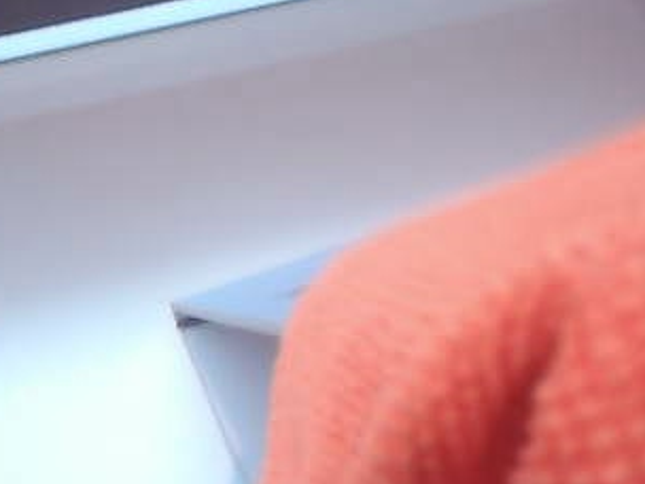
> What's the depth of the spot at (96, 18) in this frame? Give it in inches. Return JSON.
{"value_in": 14.7}
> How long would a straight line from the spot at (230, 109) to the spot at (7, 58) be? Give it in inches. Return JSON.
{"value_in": 3.9}
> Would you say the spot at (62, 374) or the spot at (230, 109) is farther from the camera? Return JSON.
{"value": "spot at (230, 109)"}
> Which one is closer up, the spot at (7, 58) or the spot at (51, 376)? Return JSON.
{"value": "spot at (51, 376)"}
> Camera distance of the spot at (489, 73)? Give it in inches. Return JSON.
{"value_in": 15.2}
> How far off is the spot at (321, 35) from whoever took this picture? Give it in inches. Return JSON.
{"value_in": 15.7}
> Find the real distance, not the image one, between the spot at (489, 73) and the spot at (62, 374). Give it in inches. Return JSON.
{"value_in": 8.0}
